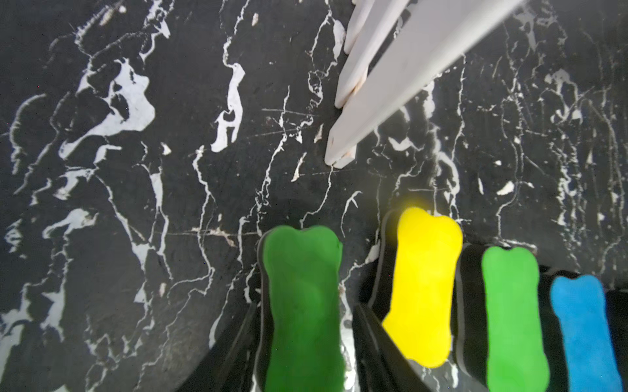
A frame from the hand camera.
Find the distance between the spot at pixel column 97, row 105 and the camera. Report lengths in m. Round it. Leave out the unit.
0.12

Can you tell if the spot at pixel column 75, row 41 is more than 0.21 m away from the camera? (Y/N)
N

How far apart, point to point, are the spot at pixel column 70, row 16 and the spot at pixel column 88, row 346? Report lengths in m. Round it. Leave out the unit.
0.16

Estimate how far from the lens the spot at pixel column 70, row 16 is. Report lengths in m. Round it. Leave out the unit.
0.12

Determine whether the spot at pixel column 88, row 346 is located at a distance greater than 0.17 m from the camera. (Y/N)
N

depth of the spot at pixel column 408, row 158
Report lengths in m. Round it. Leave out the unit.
0.14

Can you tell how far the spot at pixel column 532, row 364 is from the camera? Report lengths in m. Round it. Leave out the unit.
0.12

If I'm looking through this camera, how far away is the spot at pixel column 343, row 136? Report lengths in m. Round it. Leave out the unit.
0.11

